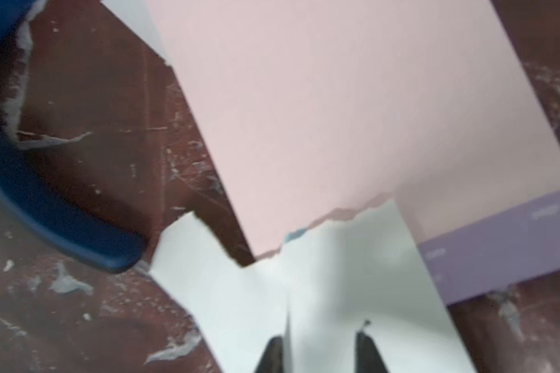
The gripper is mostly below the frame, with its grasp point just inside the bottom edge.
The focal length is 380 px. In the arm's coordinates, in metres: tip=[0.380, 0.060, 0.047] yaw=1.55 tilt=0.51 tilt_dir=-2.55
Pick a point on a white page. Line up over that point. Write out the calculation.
White page: at (348, 276)
Going straight down, the gripper lands at: (341, 315)
Offset right in the image: about 0.003 m
Offset up in the image: about 0.012 m
Image right, in the arm's axes = (cos(yaw), sin(yaw)) = (cos(1.55), sin(1.55)) = (0.021, 1.000)
Image up, in the arm's axes = (-sin(yaw), cos(yaw)) = (-1.000, 0.021)
Move = offset right * image right + offset up * image up = 0.003 * (0.021, 1.000) + 0.012 * (-1.000, 0.021) = (-0.012, 0.003) m
Goal = tip + move = (0.380, 0.060) + (-0.012, 0.003) = (0.368, 0.063) m
Length of the move = sqrt((-0.012)^2 + 0.003^2) = 0.012 m
Already lined up (within 0.02 m)? 0.012 < 0.02, so yes
